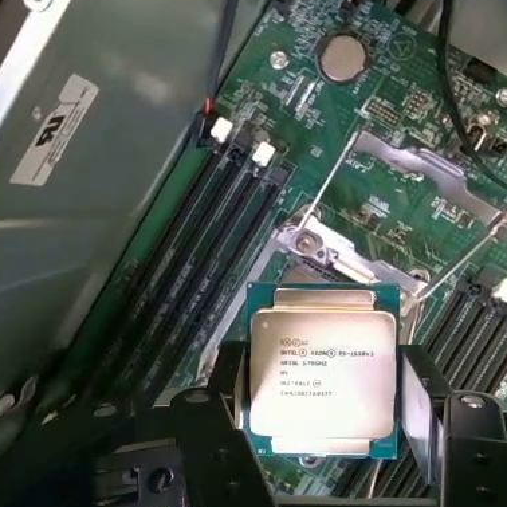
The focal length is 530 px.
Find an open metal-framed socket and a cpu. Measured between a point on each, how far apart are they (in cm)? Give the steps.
Open metal-framed socket: at (353, 264), depth ≈ 22.5 cm
Cpu: at (322, 373), depth ≈ 14.0 cm
Gap in the image plane ≈ 2.8 cm
Depth gap = 22.5 - 14.0 = 8.5 cm
Straight-line distance = √(gap in the image plane² + depth gap²) = √(2.8² + 8.5²) = 8.9 cm
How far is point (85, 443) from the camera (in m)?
0.091
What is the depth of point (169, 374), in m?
0.239
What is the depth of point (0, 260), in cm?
14.3
